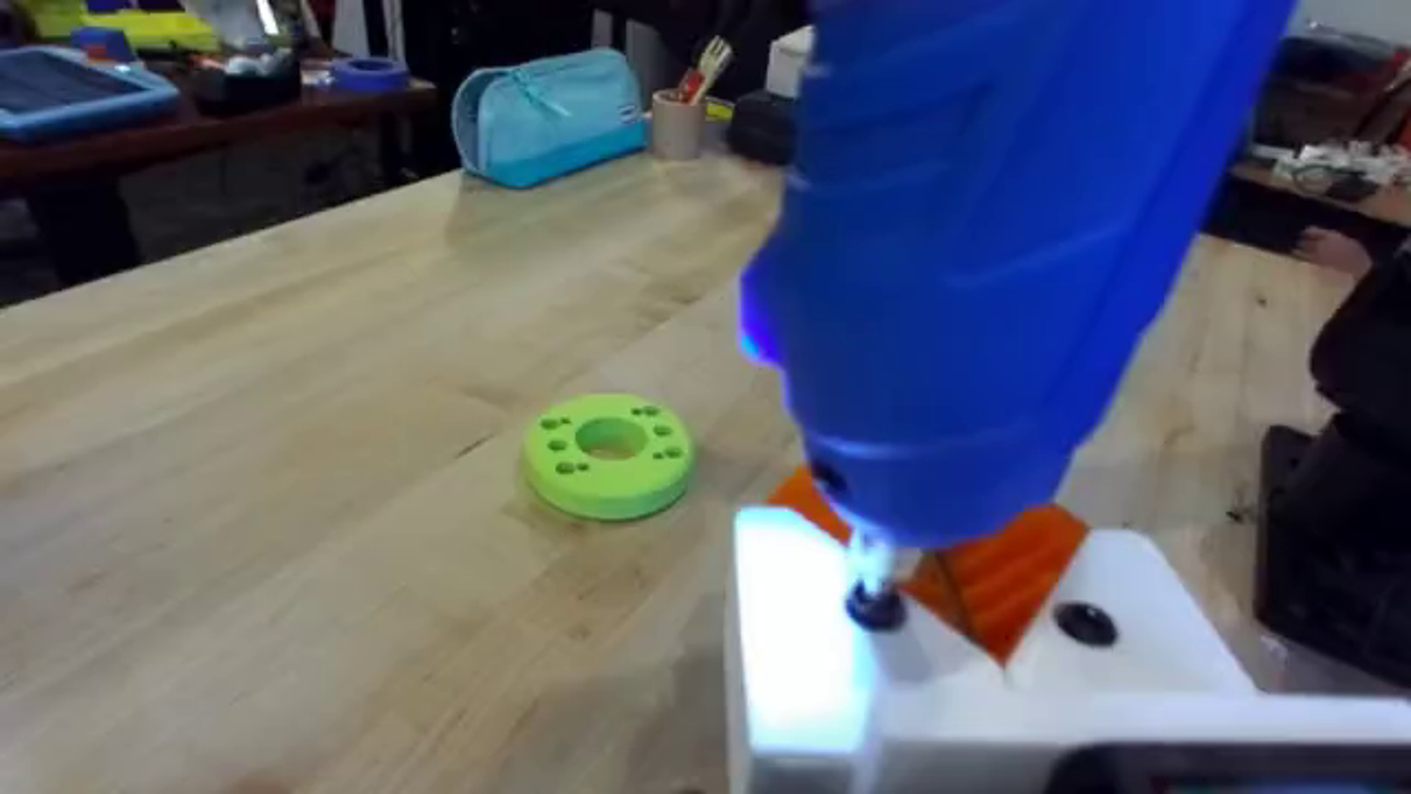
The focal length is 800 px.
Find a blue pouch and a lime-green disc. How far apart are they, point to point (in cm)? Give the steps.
Blue pouch: pixel (545, 113), depth ≈ 75.7 cm
Lime-green disc: pixel (609, 455), depth ≈ 44.2 cm
Offset across the image ≈ 31.7 cm
Depth offset = 75.7 − 44.2 = 31.5 cm
Distance = √(offset across the image² + depth offset²) = √(31.7² + 31.5²) = 44.7 cm
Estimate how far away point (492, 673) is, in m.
0.329
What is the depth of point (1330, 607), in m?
0.391
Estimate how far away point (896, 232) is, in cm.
10.4
